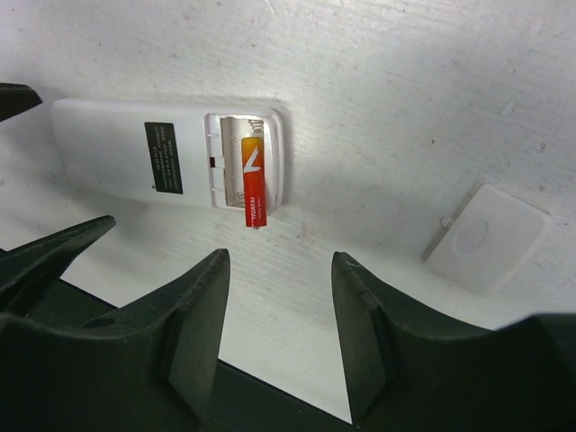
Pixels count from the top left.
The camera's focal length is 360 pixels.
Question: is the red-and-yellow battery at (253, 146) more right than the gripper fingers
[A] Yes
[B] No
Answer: B

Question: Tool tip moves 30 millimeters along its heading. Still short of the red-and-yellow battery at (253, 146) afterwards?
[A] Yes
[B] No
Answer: A

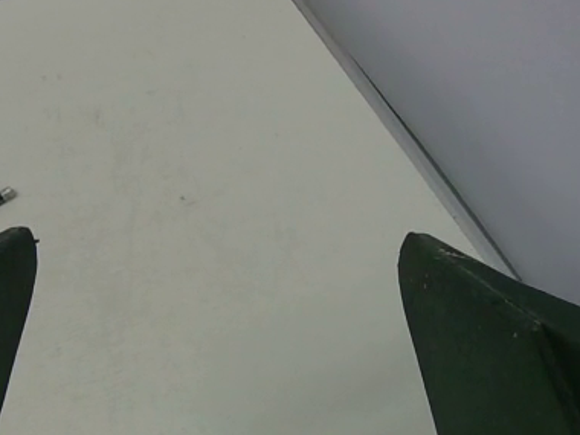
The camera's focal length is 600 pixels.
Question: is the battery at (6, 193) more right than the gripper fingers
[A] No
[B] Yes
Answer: A

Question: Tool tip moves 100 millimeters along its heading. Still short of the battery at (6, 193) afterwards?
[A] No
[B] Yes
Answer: B

